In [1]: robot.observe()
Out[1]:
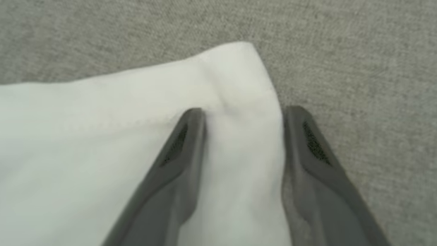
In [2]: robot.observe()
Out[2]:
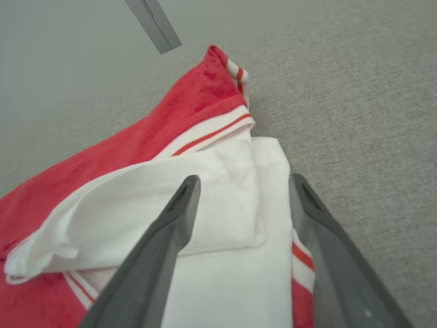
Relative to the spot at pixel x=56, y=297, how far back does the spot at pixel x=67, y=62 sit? about 56.0 centimetres
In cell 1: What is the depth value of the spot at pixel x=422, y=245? about 8.9 centimetres
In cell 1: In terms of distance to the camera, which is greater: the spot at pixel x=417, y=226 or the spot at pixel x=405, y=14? the spot at pixel x=405, y=14
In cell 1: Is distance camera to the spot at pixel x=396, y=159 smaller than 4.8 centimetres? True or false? false
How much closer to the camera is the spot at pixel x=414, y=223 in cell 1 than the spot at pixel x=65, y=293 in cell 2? 4.1 centimetres
